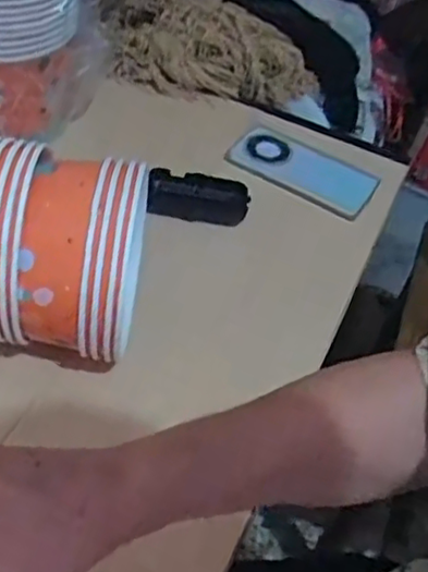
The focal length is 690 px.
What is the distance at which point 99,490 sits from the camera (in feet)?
1.030

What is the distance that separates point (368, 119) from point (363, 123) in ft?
0.038

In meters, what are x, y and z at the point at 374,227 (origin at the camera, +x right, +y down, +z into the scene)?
(0.176, -0.066, 0.781)

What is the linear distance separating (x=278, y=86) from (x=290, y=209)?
0.221 m

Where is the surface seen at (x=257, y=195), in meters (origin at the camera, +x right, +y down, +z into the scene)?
(0.048, -0.101, 0.775)

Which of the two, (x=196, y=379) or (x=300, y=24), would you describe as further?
(x=300, y=24)

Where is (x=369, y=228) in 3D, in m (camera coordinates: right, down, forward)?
(0.171, -0.064, 0.779)

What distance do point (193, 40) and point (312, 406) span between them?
1.957ft

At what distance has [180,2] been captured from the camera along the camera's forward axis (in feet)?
2.886

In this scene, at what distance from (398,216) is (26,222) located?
1.060 meters

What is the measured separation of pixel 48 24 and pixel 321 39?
2.430 feet

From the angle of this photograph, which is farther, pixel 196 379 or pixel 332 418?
pixel 196 379

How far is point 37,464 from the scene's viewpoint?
1.005ft

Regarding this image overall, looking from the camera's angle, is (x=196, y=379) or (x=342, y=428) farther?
(x=196, y=379)

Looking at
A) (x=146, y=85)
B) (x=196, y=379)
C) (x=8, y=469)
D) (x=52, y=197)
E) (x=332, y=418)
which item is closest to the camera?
(x=8, y=469)

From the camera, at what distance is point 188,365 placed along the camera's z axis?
2.327ft

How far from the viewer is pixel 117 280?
1.764 ft

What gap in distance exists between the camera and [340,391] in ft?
1.290

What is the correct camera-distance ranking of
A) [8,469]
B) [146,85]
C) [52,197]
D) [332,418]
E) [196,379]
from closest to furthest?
[8,469] → [332,418] → [52,197] → [196,379] → [146,85]

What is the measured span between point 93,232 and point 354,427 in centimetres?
22.8

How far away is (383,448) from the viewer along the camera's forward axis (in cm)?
39.5

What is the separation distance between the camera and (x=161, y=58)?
2.774 feet

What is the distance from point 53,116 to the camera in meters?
0.756
